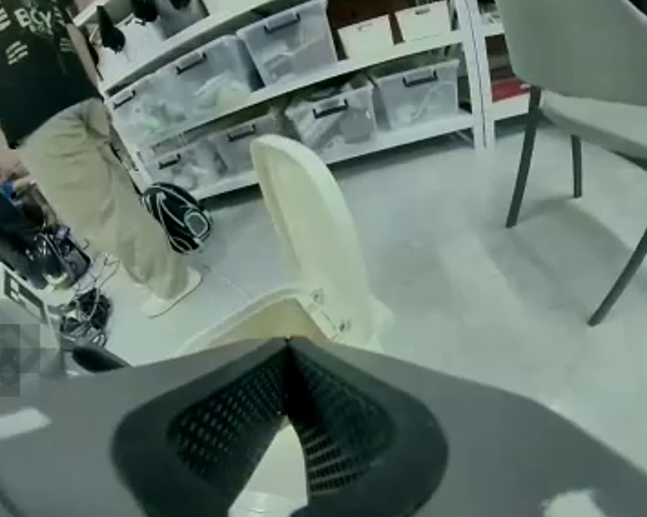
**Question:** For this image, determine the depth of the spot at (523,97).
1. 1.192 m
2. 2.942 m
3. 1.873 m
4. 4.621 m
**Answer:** 1.

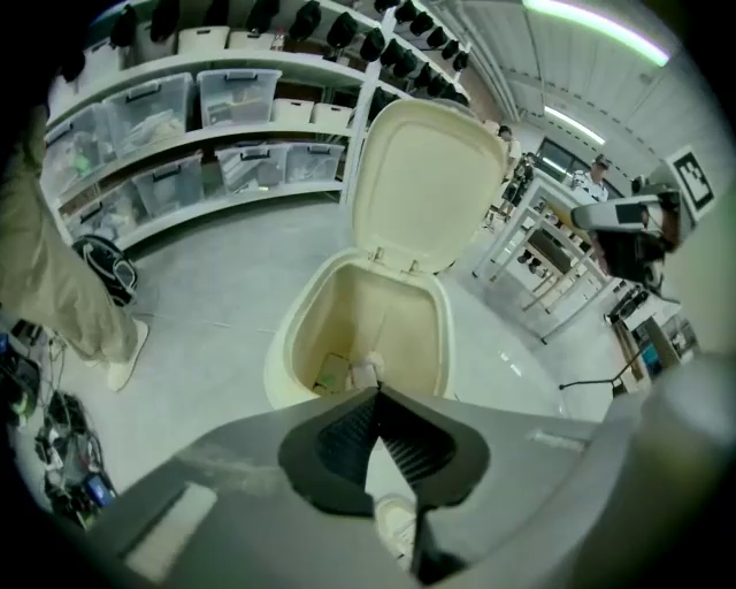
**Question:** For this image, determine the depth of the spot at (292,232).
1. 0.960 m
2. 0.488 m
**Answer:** 1.

